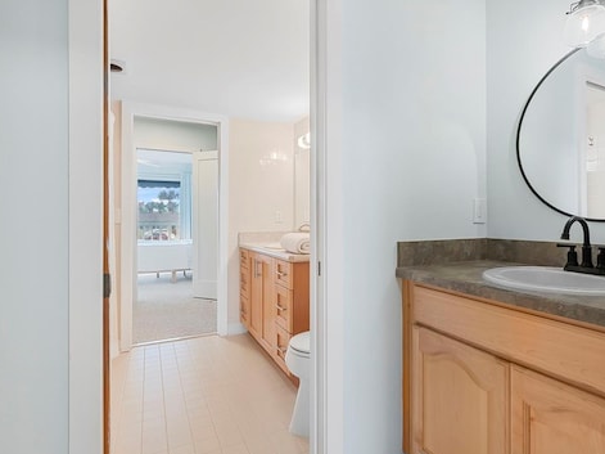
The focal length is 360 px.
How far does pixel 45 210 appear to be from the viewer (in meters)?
1.02

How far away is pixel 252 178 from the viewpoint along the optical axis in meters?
3.87

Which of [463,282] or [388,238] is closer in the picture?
[463,282]

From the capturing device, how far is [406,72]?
153 centimetres

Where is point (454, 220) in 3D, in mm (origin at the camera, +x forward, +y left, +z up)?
(1667, -735, 31)

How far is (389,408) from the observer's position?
1.50 meters

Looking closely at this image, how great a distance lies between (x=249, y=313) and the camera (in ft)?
11.3

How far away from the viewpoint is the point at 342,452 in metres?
1.40

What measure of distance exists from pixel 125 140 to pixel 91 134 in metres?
2.60

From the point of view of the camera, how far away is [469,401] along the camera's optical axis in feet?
3.87

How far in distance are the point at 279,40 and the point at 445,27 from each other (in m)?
1.01

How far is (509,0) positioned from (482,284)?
1438 millimetres

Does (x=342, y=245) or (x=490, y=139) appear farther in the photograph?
(x=490, y=139)

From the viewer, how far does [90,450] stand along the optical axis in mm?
1030

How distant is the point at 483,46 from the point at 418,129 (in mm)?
651

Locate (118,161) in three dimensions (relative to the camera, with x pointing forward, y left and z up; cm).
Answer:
(336, 159, 58)

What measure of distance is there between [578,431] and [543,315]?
29cm

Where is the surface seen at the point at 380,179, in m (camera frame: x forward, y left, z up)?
(1.49, -0.34, 0.20)

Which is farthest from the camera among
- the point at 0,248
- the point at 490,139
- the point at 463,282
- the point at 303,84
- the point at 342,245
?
the point at 303,84

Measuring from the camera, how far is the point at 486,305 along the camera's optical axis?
1117 mm

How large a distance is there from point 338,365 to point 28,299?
3.24 ft

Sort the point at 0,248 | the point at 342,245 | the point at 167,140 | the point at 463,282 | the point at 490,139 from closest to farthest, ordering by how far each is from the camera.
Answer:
the point at 0,248 < the point at 463,282 < the point at 342,245 < the point at 490,139 < the point at 167,140
